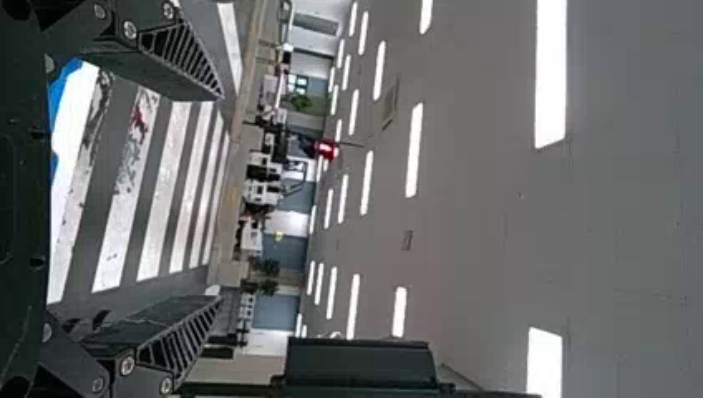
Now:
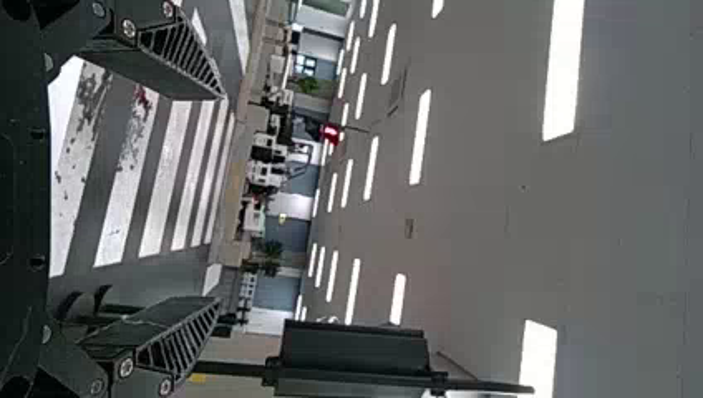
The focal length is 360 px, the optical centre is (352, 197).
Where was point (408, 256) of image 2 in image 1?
[408, 268]
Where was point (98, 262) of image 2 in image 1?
[96, 287]
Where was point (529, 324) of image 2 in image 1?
[533, 331]
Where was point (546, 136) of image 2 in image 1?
[538, 143]
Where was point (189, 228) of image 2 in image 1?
[187, 249]
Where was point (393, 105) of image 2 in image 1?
[387, 119]
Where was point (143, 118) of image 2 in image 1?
[139, 141]
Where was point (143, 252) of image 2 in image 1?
[141, 276]
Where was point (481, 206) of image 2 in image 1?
[478, 215]
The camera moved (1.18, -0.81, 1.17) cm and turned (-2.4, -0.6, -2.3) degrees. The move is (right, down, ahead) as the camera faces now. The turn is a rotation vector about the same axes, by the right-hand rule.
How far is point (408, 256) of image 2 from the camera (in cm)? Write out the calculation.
Match in image 1: (408, 268)
Lens distortion: small
Without the rotation = (408, 268) rotated by (2.4, 0.6, 2.3) degrees = (409, 255)
Parallax in x = 409 - 408 = 1 px, too small to triangulate
Depth by eye: about 425.8 cm
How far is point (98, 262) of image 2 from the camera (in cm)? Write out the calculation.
Match in image 1: (96, 287)
Lens distortion: small
Without the rotation = (96, 287) rotated by (2.4, 0.6, 2.3) degrees = (101, 260)
Parallax in x = 101 - 98 = 3 px, too small to triangulate
Depth by eye: about 219.1 cm
